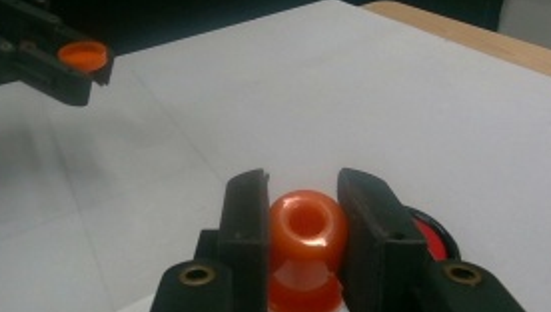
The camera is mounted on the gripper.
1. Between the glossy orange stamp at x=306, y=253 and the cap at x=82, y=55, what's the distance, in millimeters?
219
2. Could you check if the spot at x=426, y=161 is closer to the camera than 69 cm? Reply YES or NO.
YES
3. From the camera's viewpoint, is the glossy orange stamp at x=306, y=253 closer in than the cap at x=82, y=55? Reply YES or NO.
YES
